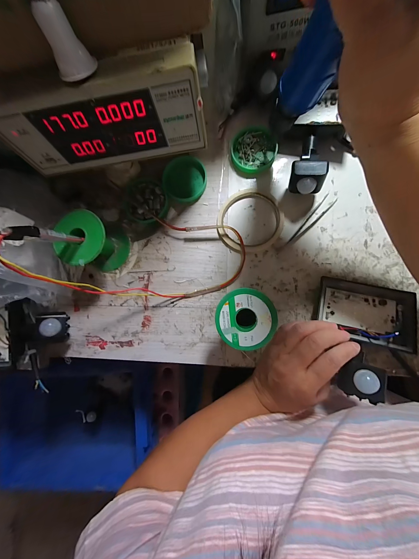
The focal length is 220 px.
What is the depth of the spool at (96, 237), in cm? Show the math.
Endpoints: (53, 244), (130, 244)
Actual size ≈ 10.7 cm
Size in pixels = 130 - 53 = 77 px
Distance from the camera = focal length · actual size / size in pixels = 220 · 10.7 / 77 = 30.6 cm
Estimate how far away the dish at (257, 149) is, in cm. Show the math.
Endpoints: (252, 127), (252, 177)
Actual size ≈ 7.3 cm
Size in pixels = 177 - 127 = 50 px
Distance from the camera = focal length · actual size / size in pixels = 220 · 7.3 / 50 = 32.1 cm
